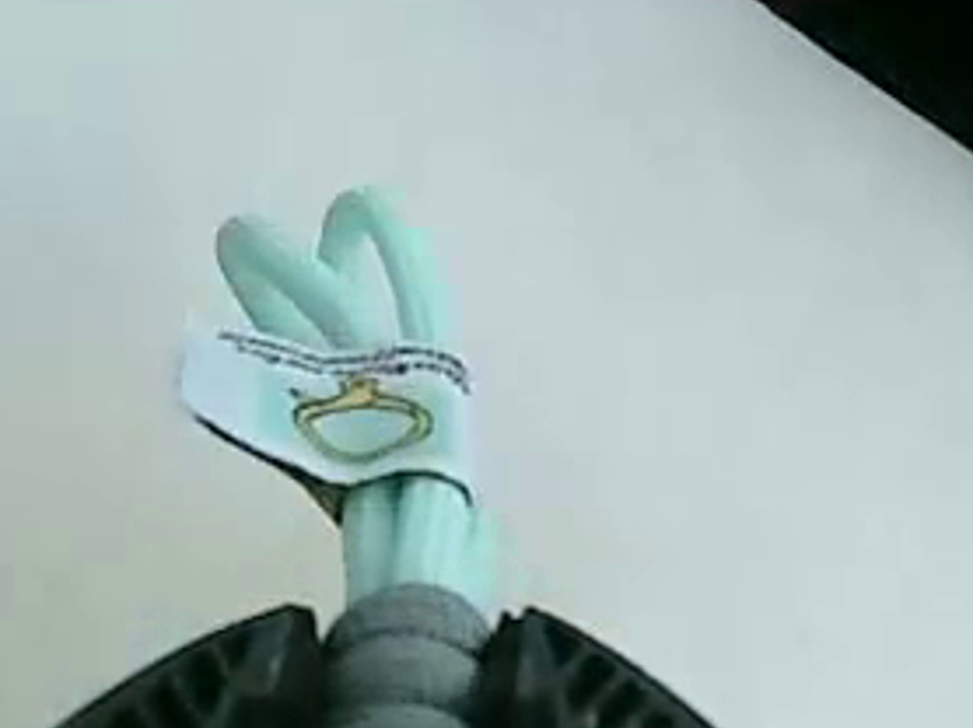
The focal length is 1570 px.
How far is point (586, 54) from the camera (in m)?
0.492
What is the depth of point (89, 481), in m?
0.402
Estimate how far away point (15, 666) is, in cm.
37.6
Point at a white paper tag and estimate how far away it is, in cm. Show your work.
Pixel: (341, 414)
Endpoints: (182, 399), (468, 422)
Span in pixels = √((468 − 182)² + (422 − 399)²) = 287 px
Physical span ≈ 2.9 cm
Depth = focal length × physical span ÷ span in pixels = 1570 × 2.9 ÷ 287 = 15.9 cm
